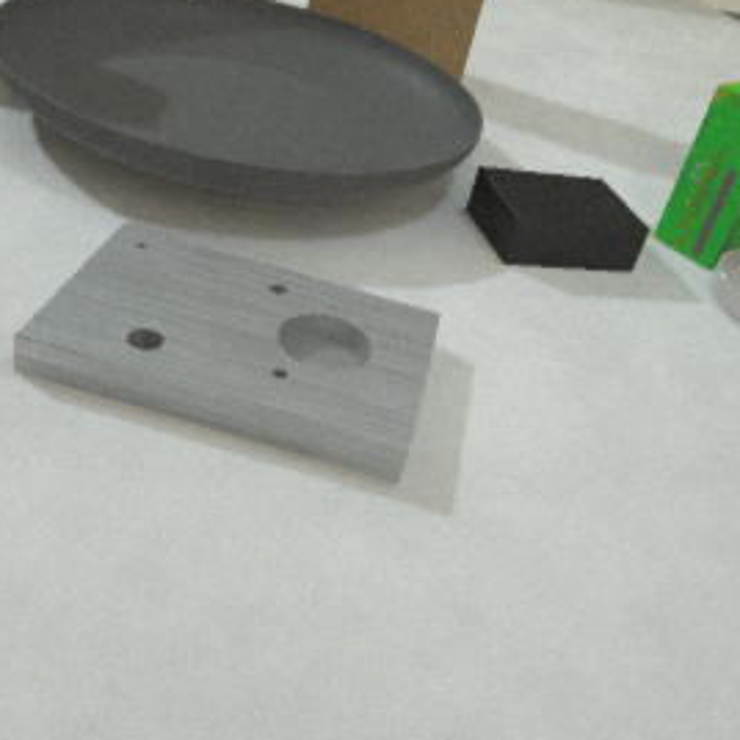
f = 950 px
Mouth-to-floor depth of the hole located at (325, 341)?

1 centimeter

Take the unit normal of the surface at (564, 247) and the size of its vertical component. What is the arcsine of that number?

0°

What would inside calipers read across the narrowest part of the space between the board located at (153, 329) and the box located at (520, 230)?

9 centimeters

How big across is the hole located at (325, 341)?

4 centimeters

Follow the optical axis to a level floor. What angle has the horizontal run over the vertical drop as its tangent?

55°

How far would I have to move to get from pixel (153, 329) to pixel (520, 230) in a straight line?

20 centimeters

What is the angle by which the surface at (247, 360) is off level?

0°

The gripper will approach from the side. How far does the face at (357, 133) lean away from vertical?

90°

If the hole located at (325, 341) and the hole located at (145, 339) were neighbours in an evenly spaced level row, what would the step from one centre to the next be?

7 centimeters

